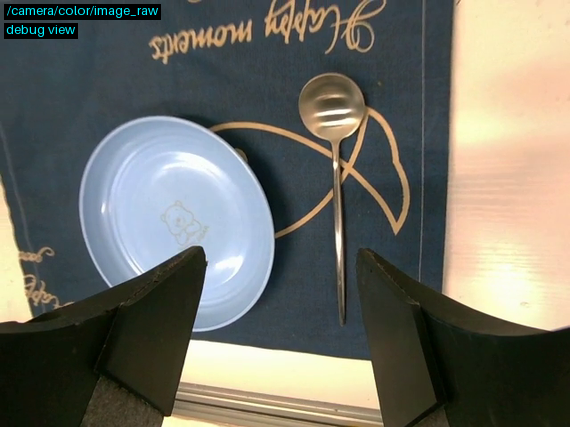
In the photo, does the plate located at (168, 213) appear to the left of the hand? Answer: Yes
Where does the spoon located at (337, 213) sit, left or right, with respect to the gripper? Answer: right
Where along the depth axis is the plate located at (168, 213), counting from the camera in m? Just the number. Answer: 0.336
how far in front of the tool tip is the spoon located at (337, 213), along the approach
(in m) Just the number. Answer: 0.101
